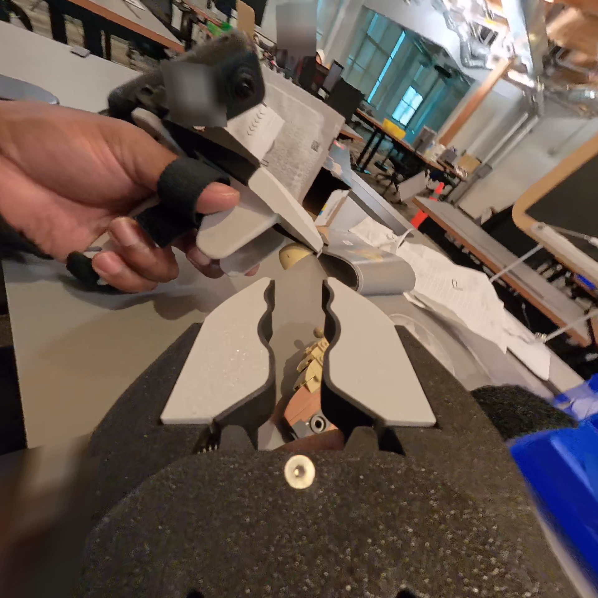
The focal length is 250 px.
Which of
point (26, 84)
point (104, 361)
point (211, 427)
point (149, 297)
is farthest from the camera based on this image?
point (26, 84)

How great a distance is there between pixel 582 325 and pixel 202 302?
209.1 cm

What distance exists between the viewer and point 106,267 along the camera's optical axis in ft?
0.485

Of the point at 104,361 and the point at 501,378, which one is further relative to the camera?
the point at 501,378

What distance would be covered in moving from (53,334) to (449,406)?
21.0cm

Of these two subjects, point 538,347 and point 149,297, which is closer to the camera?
point 149,297

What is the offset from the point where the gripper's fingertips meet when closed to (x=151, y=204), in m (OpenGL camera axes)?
(-0.094, 0.051, -0.017)

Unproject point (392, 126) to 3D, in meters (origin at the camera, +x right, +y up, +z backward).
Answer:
(1.545, 2.861, -4.156)

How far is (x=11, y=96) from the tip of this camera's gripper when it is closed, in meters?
0.404

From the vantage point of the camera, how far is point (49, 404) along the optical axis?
0.132m

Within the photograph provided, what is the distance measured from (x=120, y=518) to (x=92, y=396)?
13.3 cm

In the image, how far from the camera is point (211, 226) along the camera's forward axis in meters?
0.144

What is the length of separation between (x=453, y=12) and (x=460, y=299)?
25.017ft

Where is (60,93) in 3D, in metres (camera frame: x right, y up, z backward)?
(-0.316, 0.272, -0.332)

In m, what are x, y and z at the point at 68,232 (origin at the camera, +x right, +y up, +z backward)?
(-0.136, 0.039, -0.148)

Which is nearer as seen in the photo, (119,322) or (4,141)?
(4,141)

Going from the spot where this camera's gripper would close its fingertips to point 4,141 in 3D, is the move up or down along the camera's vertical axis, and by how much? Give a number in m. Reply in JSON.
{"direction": "up", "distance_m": 0.066}

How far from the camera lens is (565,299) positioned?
1.687 m

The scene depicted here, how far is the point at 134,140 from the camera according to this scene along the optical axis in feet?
0.437

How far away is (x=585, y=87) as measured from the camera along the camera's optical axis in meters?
4.450

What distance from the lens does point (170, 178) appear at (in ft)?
0.431

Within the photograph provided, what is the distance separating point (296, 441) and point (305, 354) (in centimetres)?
6.1

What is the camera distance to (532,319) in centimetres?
140.1

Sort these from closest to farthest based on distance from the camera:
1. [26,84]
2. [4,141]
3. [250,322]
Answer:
[250,322] → [4,141] → [26,84]

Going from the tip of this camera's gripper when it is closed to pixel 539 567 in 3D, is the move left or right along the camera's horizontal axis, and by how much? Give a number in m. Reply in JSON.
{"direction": "right", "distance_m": 0.040}

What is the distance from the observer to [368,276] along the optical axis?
31.3 cm

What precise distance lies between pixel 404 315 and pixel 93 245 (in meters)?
0.344
